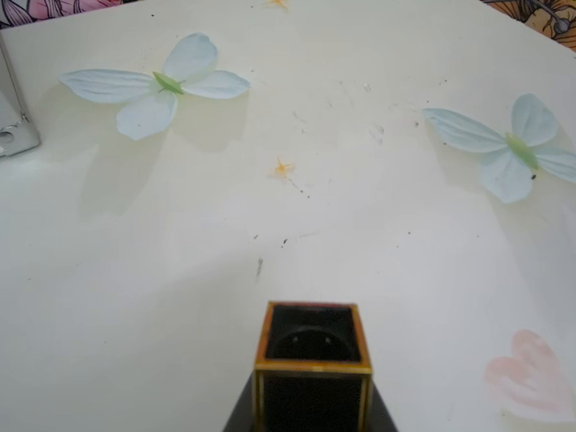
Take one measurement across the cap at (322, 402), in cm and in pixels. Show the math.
True span: about 2.3 cm
Edge pixels: (254, 402), (371, 402)
Span in pixels = 371 - 254 = 117 px
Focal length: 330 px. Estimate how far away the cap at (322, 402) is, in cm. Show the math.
Distance = focal length * true span / span in pixels = 330 * 2.3 / 117 = 6.5 cm
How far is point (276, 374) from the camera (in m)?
0.06
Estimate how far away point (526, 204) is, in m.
0.20
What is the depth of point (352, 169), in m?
0.20
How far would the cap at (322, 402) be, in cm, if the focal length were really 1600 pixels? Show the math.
Distance = focal length * true span / span in pixels = 1600 * 2.3 / 117 = 31.5 cm
